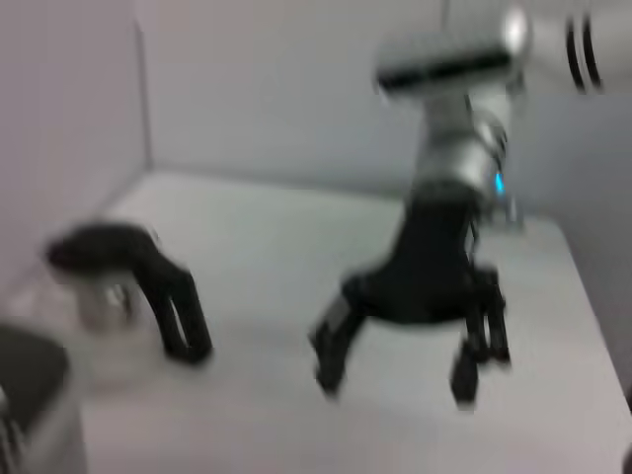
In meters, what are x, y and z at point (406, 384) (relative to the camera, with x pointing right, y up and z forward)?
(0.087, -0.129, 0.540)

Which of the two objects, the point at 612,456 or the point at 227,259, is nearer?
the point at 612,456

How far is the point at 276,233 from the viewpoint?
30.10 inches

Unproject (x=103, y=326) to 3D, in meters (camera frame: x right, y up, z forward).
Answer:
(-0.174, -0.072, 0.511)

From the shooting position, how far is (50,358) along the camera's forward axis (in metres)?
0.280

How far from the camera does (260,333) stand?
0.588 m

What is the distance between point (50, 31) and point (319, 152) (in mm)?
380

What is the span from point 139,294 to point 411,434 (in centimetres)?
25.0

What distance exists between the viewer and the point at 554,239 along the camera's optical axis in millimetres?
800

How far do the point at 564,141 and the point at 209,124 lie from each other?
0.482m

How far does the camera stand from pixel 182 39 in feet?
2.573

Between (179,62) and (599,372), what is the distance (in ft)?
2.024

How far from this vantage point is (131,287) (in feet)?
1.578

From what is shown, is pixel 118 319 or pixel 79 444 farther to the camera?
pixel 118 319

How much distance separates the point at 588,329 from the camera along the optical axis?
2.074 ft

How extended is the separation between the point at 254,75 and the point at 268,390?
45.1 centimetres

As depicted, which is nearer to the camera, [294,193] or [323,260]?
[323,260]

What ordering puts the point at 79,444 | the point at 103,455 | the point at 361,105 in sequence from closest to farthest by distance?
the point at 79,444, the point at 103,455, the point at 361,105

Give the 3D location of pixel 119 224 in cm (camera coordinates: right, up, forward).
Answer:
(-16.4, 1.4, 52.3)

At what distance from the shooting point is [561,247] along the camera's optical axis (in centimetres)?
78.2

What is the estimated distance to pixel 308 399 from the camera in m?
0.514

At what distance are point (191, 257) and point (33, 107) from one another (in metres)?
0.227

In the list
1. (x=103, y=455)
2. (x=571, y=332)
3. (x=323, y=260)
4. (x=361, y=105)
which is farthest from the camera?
(x=361, y=105)
